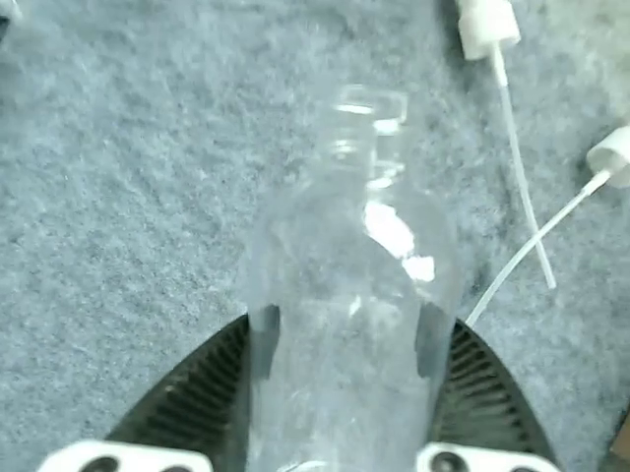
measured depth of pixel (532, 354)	19.8 cm
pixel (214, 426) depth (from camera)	8.6 cm
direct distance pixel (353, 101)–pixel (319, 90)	1.6 cm
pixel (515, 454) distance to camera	7.6 cm
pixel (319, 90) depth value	19.4 cm
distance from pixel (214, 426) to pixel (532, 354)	16.0 cm
